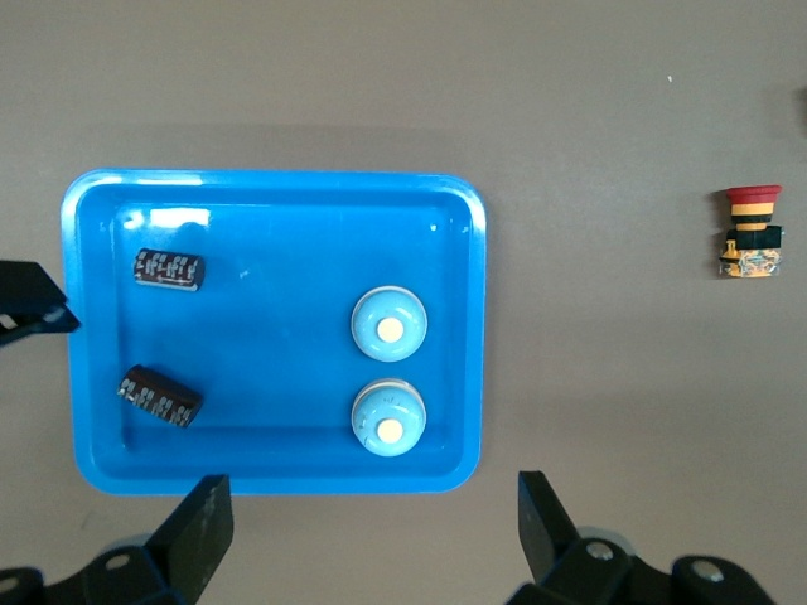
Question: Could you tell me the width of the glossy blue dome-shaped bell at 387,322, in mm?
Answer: My estimate is 60 mm.

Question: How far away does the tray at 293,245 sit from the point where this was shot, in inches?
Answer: About 16.2 in from the camera.

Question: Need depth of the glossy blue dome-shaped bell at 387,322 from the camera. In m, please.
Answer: That's 0.380 m.

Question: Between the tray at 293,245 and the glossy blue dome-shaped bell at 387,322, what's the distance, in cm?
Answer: 10.8 cm

